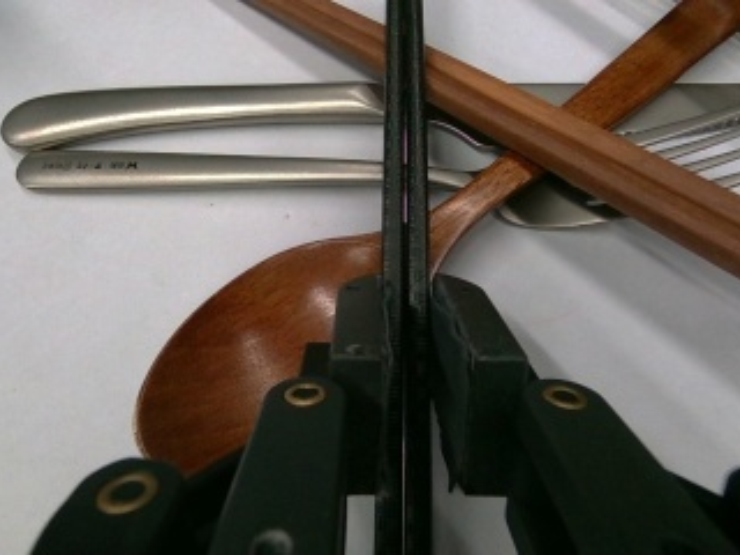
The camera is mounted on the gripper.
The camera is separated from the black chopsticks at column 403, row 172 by 10 centimetres.
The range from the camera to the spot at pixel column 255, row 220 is 13 centimetres.
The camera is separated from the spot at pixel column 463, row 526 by 10 centimetres.
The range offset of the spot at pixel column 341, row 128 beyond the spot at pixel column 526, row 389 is 7 centimetres.
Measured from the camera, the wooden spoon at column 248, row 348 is 11 centimetres away.
